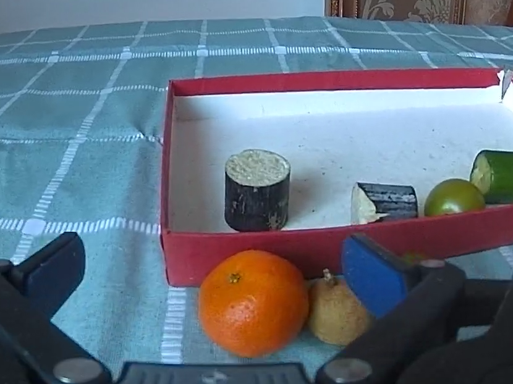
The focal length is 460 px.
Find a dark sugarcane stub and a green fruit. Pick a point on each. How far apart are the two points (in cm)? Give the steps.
Dark sugarcane stub: pixel (256, 177), depth ≈ 22.2 cm
Green fruit: pixel (452, 197), depth ≈ 20.6 cm
Offset in the image plane ≈ 9.8 cm
Depth offset = 22.2 − 20.6 = 1.6 cm
Distance = √(offset in the image plane² + depth offset²) = √(9.8² + 1.6²) = 9.9 cm
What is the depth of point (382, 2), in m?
0.888
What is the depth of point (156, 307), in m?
0.191
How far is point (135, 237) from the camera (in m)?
0.234
